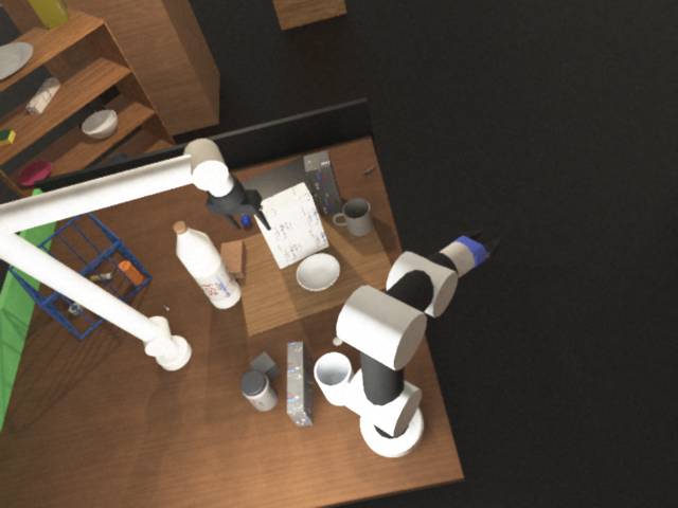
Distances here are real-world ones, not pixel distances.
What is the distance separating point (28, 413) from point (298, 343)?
0.77 m

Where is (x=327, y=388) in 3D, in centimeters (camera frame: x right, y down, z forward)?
(-2.5, 29.8, 116.4)

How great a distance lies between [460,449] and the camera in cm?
184.3

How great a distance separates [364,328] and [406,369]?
1.473 feet

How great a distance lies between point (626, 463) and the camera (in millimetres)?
1717

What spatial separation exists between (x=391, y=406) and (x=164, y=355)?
0.65m

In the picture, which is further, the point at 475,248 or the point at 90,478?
the point at 90,478

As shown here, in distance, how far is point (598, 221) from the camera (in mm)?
2292

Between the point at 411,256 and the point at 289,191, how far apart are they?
1.388 feet

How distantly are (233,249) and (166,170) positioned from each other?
24.07 inches

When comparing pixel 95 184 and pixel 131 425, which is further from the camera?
pixel 131 425

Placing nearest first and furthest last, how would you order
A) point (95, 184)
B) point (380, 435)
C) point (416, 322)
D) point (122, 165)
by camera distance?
point (416, 322) < point (95, 184) < point (380, 435) < point (122, 165)

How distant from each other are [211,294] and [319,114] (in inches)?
27.62

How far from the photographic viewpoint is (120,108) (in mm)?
2390

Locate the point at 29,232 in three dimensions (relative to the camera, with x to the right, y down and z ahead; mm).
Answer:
(-986, -69, 1676)

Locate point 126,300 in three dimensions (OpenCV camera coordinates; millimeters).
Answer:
(-626, 136, 1553)

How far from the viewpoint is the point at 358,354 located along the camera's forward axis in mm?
1308

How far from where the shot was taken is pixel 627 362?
1.91m

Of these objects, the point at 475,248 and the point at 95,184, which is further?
the point at 475,248

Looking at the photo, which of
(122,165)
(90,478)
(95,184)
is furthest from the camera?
(122,165)

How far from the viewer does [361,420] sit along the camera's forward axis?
117.2cm

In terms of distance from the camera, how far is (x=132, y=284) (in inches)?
60.82

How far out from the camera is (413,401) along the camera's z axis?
1.03m
